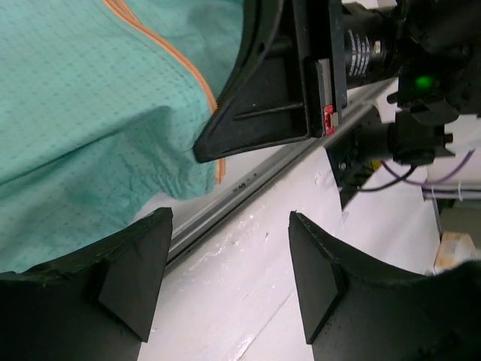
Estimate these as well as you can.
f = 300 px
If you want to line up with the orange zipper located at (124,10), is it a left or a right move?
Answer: Left.
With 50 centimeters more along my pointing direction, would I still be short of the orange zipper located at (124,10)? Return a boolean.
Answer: False
